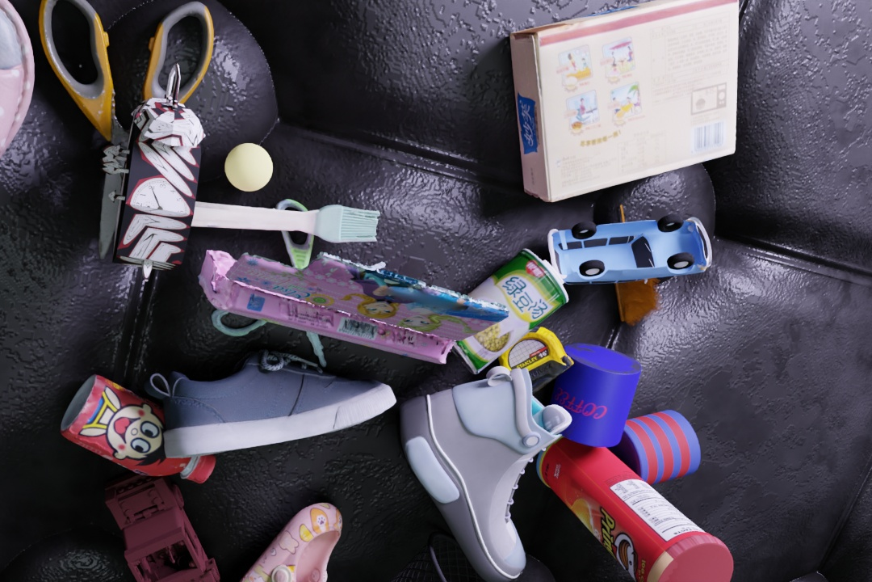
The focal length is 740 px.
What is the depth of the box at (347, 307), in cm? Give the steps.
Opposite edges: (206, 252), (493, 322)
Actual span parallel to the image plane ≈ 24.9 cm
Apparent span = √((493 − 206)² + (322 − 252)²) = 295 px
Distance from the camera = focal length × actual span / apparent span = 740 × 24.9 / 295 = 62.5 cm
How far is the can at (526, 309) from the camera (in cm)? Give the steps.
Opposite edges: (455, 349), (553, 269)
Actual span parallel to the image plane ≈ 12.5 cm
Apparent span = √((553 − 455)² + (349 − 269)²) = 127 px
Distance from the camera = focal length × actual span / apparent span = 740 × 12.5 / 127 = 72.8 cm
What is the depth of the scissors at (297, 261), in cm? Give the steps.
Opposite edges: (375, 211), (320, 366)
Actual span parallel to the image plane ≈ 15.4 cm
Apparent span = √((375 − 320)² + (366 − 211)²) = 164 px
Distance from the camera = focal length × actual span / apparent span = 740 × 15.4 / 164 = 69.5 cm
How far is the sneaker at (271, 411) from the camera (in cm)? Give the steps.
Opposite edges: (163, 435), (393, 392)
Actual span parallel to the image plane ≈ 21.6 cm
Apparent span = √((393 − 163)² + (435 − 392)²) = 234 px
Distance from the camera = focal length × actual span / apparent span = 740 × 21.6 / 234 = 68.3 cm
